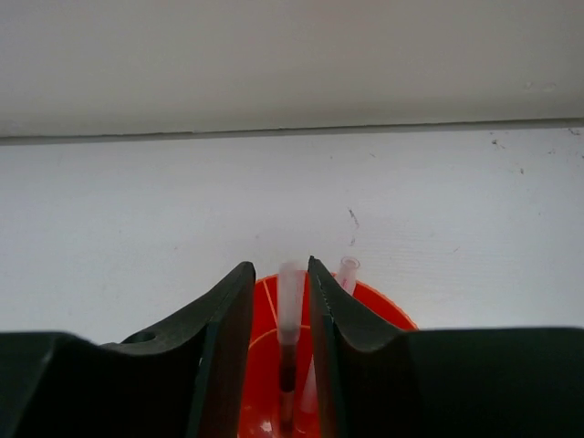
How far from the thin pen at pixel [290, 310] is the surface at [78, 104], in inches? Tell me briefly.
Going straight from the surface at [78, 104] to the thin pen at pixel [290, 310] covers 17.4 inches.
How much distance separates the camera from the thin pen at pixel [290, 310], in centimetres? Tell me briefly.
The camera sees the thin pen at pixel [290, 310] at a depth of 21.6 centimetres.
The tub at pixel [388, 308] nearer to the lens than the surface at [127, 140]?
yes
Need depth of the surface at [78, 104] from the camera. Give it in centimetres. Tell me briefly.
In camera coordinates, the surface at [78, 104] has a depth of 47.9 centimetres.
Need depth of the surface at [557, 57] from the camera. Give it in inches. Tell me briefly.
Seen from the camera, the surface at [557, 57] lies at a depth of 13.9 inches.
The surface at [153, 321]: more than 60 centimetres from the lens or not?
no
